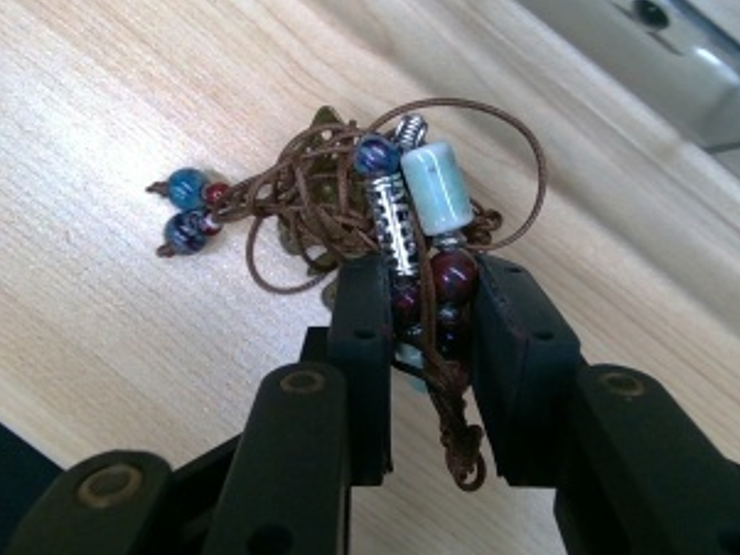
[request] What's the distance from my viewpoint to pixel x=197, y=35? Measure in cm.
[reply] 12.6
[request] i need the depth for pixel x=416, y=300
Measure in cm.
[reply] 9.8
[request] Calculate the distance from pixel x=429, y=519 to pixel x=197, y=35. Measure in cm.
[reply] 13.1
[request] Tell me the distance between the camera and pixel x=497, y=219. Measure in cm.
[reply] 12.4
[request] What's the camera's distance to pixel x=387, y=131? Measure in cm.
[reply] 11.2
[request] Are the camera and pixel x=429, y=519 separated by more than 23 centimeters? Reply YES or NO.
[reply] NO
[request] Determine the distance from pixel x=694, y=286 to pixel x=497, y=219. Measure in cm.
[reply] 4.8
[request] Checking: how far is pixel x=630, y=263 from my camera right now? Measure in cm.
[reply] 12.3
